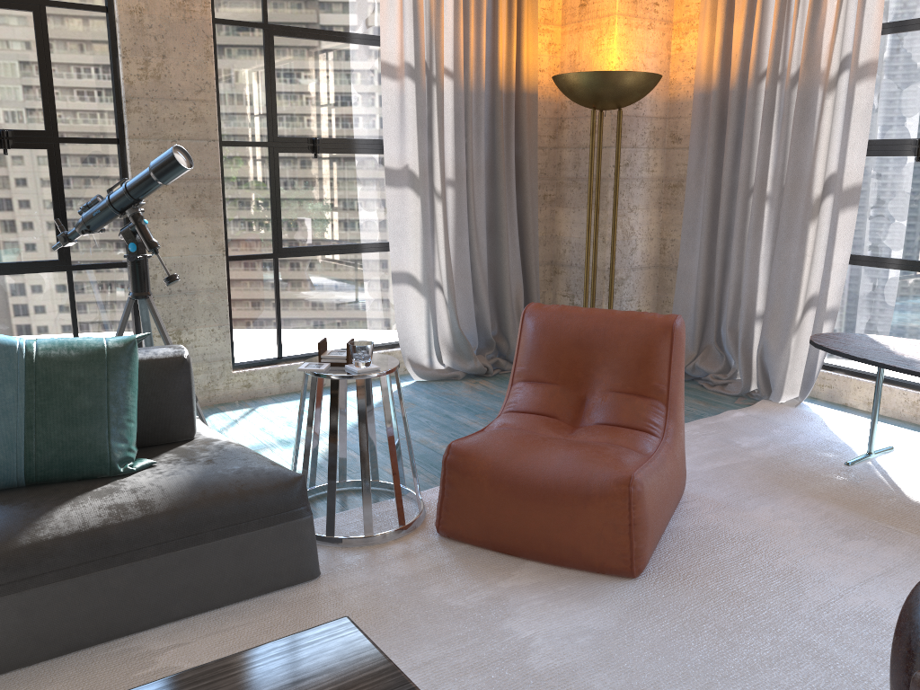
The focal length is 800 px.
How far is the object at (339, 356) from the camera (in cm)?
290.2
